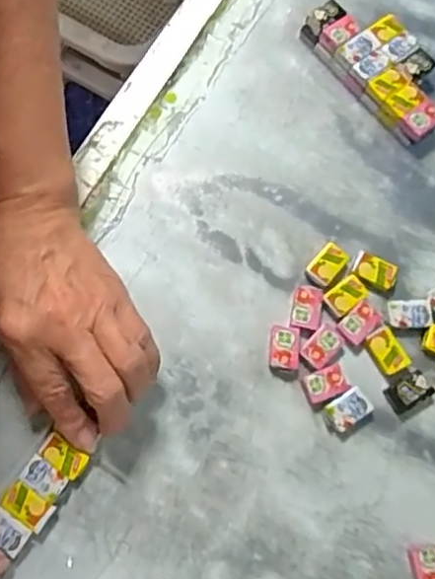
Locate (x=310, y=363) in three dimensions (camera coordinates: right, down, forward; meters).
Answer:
(0.056, 0.044, 0.401)

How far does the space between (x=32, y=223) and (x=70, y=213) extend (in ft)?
0.077

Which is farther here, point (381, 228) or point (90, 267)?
point (381, 228)

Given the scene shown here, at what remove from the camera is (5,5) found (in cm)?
31.9

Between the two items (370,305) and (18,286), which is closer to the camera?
(18,286)

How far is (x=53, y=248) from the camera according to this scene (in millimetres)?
346

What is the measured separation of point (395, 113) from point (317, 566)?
292 mm

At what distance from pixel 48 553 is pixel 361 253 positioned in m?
0.260

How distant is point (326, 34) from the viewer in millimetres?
453

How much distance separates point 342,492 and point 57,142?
261 mm

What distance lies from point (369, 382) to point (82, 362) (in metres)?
0.181

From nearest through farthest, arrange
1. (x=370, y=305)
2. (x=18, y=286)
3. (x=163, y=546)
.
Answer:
(x=18, y=286)
(x=163, y=546)
(x=370, y=305)

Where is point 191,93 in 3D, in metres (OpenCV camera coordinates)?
(-0.018, -0.141, 0.448)

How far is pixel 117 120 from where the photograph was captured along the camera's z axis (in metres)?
0.434

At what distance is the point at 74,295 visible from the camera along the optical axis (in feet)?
1.103

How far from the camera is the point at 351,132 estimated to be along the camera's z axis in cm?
45.4

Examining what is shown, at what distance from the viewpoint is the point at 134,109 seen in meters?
0.438

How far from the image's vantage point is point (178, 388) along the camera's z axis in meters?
0.396

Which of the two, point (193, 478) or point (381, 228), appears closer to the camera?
point (193, 478)

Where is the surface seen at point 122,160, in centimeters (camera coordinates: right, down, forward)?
(-6.5, -8.9, 42.9)

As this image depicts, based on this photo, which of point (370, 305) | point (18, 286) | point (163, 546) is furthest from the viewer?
point (370, 305)

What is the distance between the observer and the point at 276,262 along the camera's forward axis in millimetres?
421
